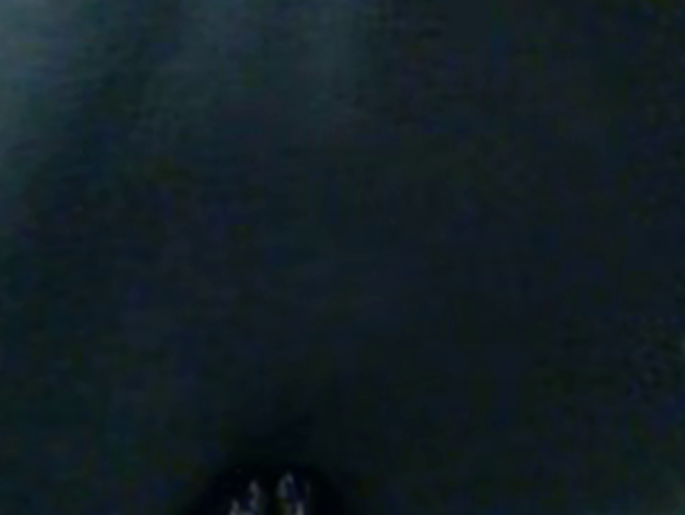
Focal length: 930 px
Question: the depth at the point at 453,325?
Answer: 9.7cm

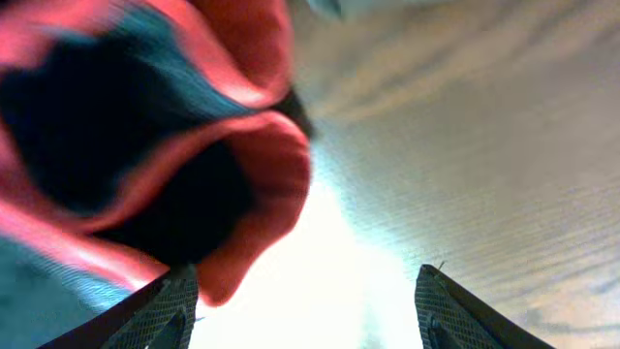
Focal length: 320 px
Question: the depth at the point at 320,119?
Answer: 18.3cm

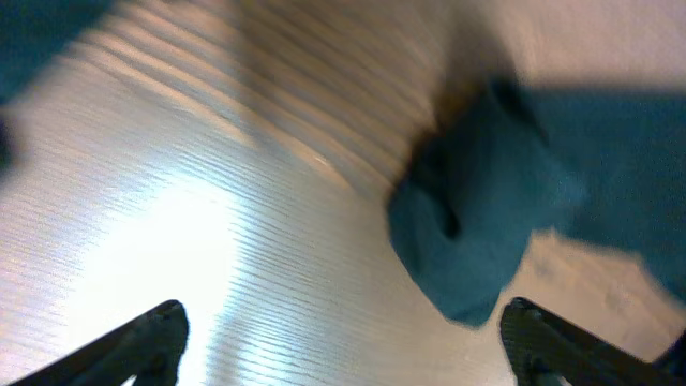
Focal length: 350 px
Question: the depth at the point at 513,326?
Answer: 8.9cm

